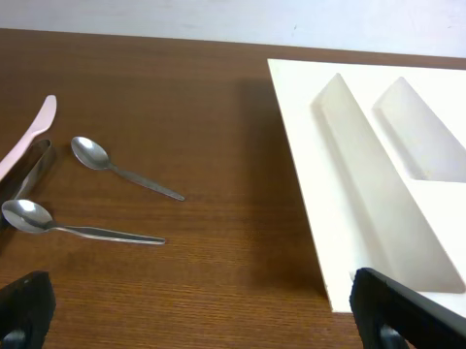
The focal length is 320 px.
For the next grasp on the small spoon @ [90, 153], shift left or shift right?
Answer: Left, as far as I can tell.
how much further does the gripper need to advance to be level with the knife @ [43, 121]
Give it in cm.
Answer: 30.0 cm along the approach axis.
How far does the hand have to reach forward to get level with the small spoon @ [90, 153], in cm?
Answer: 23.3 cm.
Which way is the knife @ [43, 121] from the gripper, left or right?
Answer: Left.
